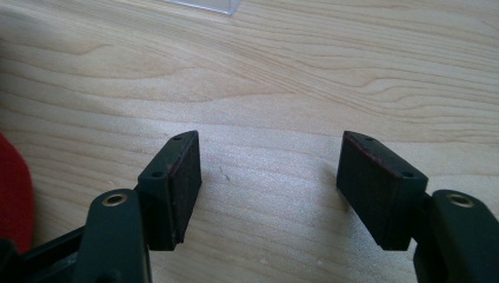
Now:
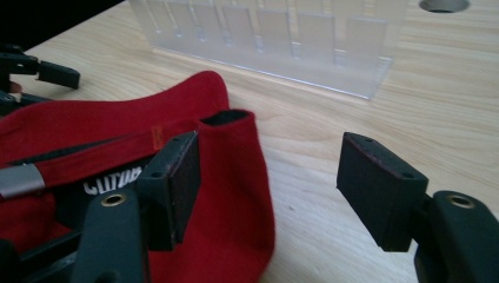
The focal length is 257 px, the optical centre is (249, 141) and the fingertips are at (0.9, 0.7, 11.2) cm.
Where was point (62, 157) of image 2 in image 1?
out of view
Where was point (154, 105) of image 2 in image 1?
out of view
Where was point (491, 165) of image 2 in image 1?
[360, 85]
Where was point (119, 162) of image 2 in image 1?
out of view
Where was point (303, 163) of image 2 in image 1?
[134, 111]
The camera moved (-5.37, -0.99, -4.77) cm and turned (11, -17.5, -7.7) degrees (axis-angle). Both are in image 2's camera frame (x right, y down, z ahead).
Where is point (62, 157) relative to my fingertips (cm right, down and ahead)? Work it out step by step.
In image 1: out of view, so can't triangulate
Depth by eye ≈ 17.7 cm
Right of the camera = (x - centre x) × depth / focal length = (62 - 249) × 17.7 / 257 = -12.9 cm
Down from the camera = (y - centre y) × depth / focal length = (157 - 141) × 17.7 / 257 = 1.1 cm
Offset = (right, down, depth) - fingertips = (-12.9, 1.1, 17.7) - (0.9, 0.7, 11.2) = (-13.8, 0.4, 6.5) cm
Between the fingers? no
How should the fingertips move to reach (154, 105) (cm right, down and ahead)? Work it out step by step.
In image 1: out of view, so can't triangulate
Depth by eye ≈ 24.2 cm
Right of the camera = (x - centre x) × depth / focal length = (154 - 249) × 24.2 / 257 = -8.9 cm
Down from the camera = (y - centre y) × depth / focal length = (105 - 141) × 24.2 / 257 = -3.4 cm
Offset = (right, down, depth) - fingertips = (-8.9, -3.4, 24.2) - (0.9, 0.7, 11.2) = (-9.8, -4.1, 13.0) cm
Between the fingers? no
